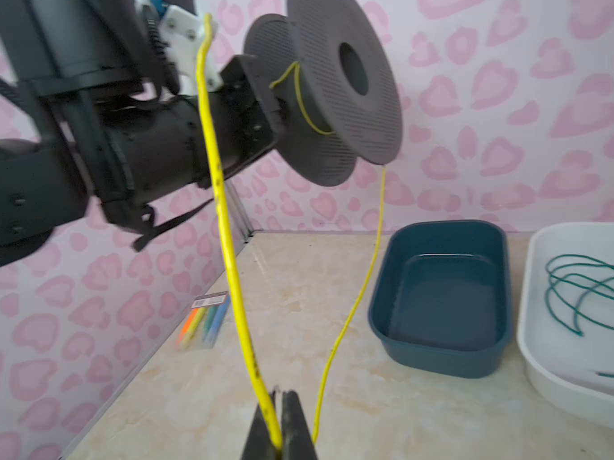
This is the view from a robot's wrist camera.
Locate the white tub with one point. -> (555, 392)
